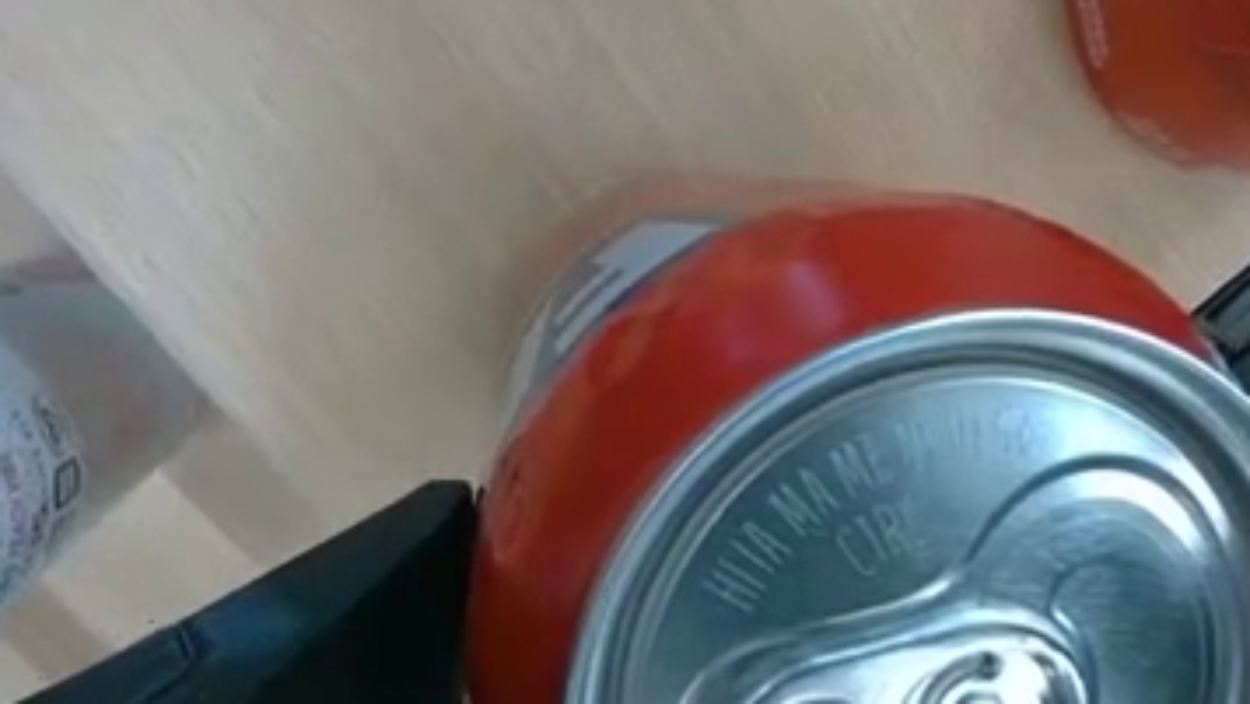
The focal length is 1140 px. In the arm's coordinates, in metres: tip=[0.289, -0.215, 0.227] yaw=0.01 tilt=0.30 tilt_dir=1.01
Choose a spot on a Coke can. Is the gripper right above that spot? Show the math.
Coke can: pixel (915, 625)
Where the gripper would land: (873, 540)
Error right in the image ~ -0.004 m
Error up in the image ~ 0.002 m
Image right, in the arm's axes = (cos(yaw), sin(yaw)) = (cos(0.01), sin(0.01)) = (1.000, 0.010)
Image up, in the arm's axes = (-sin(yaw), cos(yaw)) = (-0.010, 1.000)
Move = error right * image right + error up * image up = -0.004 * (1.000, 0.010) + 0.002 * (-0.010, 1.000) = (-0.004, 0.002) m
New position = tip + move = (0.289, -0.215) + (-0.004, 0.002) = (0.285, -0.213) m
Length of the move = sqrt((-0.004)**2 + 0.002**2) = 0.004 m
Lined up (within 0.02 m)? 0.004 < 0.02, so yes
